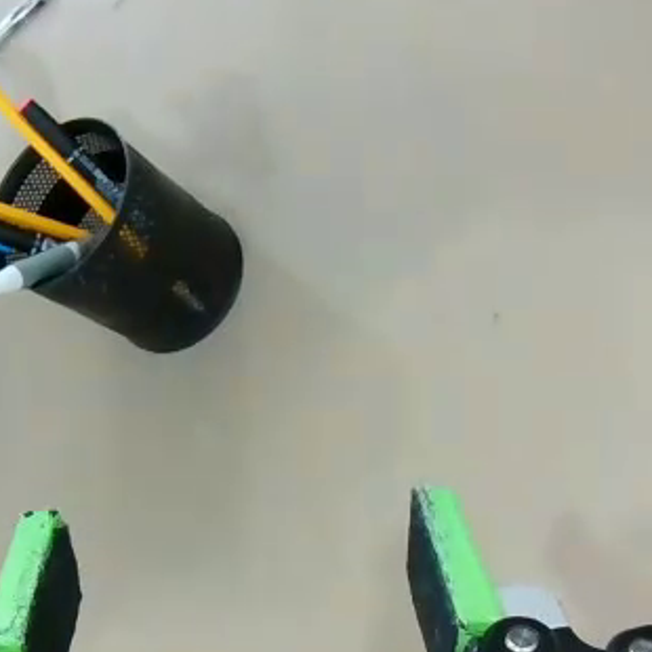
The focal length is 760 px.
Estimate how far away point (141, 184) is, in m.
0.31
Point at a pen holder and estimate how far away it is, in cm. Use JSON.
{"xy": [156, 278], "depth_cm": 33.2}
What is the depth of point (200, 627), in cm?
33.7
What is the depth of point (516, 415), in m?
0.29
